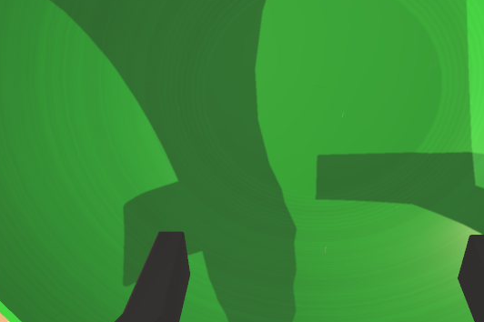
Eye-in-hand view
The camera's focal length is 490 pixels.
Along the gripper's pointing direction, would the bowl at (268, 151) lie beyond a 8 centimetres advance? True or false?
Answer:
false
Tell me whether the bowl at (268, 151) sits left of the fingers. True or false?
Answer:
true
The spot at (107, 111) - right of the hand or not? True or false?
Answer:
false
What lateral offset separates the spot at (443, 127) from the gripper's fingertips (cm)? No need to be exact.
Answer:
From here, 4 centimetres to the right.
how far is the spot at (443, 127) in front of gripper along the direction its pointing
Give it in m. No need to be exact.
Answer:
The spot at (443, 127): 0.04 metres.
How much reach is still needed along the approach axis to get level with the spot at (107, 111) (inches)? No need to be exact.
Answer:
Around 1 inch to go.
